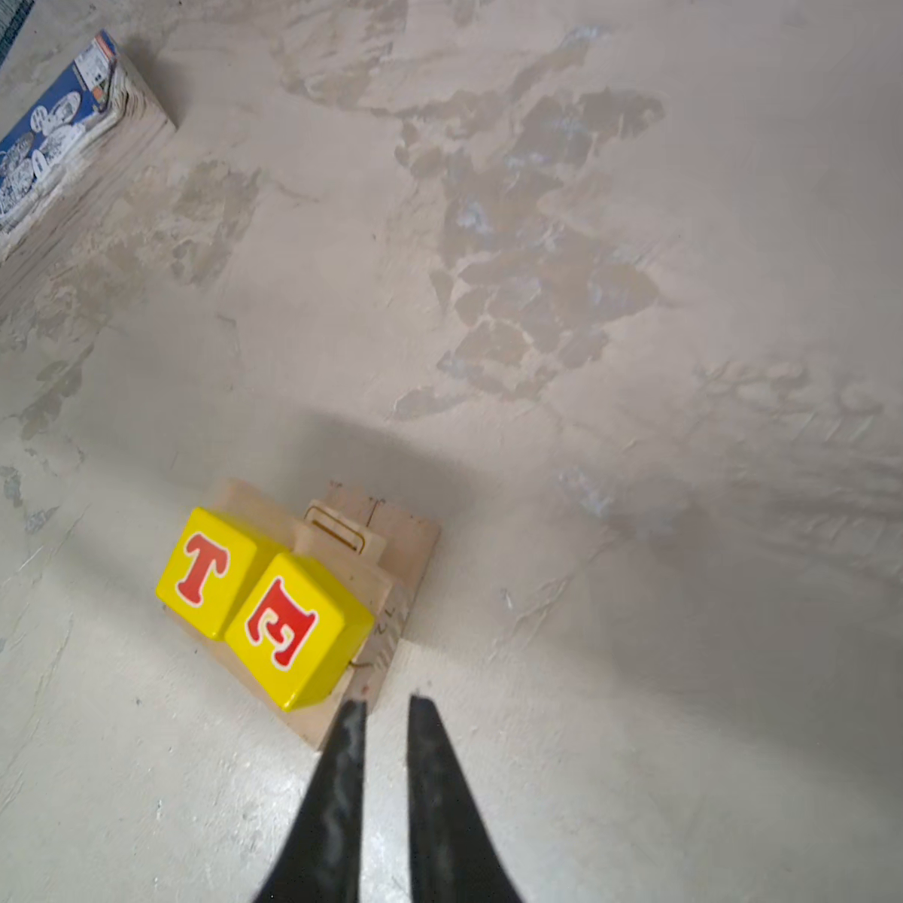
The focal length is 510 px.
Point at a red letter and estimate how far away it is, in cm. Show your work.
Location: (277, 618)
Edges: (256, 607), (305, 640)
Apparent span = sqrt((305 - 256)^2 + (640 - 607)^2) = 59 px
Actual span: about 1.7 cm
Depth = focal length * actual span / apparent span = 510 * 1.7 / 59 = 14.7 cm
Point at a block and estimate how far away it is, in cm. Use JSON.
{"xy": [222, 556], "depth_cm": 15.2}
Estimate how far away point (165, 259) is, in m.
0.325
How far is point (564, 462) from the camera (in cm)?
19.7
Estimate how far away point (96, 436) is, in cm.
30.5
